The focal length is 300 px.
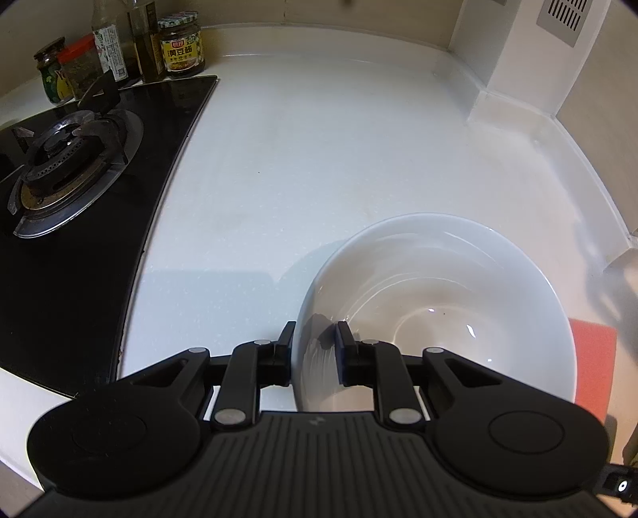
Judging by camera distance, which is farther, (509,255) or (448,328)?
(448,328)

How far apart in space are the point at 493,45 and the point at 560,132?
163mm

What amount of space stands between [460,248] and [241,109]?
0.282 metres

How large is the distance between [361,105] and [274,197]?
7.43 inches

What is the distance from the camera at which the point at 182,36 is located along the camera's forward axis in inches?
11.37

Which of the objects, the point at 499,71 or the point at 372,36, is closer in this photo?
the point at 499,71

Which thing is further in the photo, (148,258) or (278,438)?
(148,258)

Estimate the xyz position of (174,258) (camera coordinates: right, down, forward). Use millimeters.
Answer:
(-110, -2, 205)

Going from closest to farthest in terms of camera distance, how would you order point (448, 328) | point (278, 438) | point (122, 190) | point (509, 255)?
point (278, 438), point (509, 255), point (448, 328), point (122, 190)

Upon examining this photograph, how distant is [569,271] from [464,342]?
19.0cm

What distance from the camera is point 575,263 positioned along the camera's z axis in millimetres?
247

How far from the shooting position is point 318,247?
22.3 cm

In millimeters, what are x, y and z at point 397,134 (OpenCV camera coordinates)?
(88, -144, 309)

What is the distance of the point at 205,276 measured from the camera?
0.660 ft

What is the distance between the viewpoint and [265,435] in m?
0.053

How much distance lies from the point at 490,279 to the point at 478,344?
0.046m

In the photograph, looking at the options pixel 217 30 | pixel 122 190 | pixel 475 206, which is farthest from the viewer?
pixel 217 30

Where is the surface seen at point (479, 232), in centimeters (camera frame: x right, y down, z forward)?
(9.5, -1.7, 15.8)

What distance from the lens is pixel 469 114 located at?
344mm

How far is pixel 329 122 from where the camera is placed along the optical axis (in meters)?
0.306

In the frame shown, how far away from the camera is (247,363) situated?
87 mm

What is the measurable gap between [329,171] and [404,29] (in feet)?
1.087

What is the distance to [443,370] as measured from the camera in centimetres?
7.7
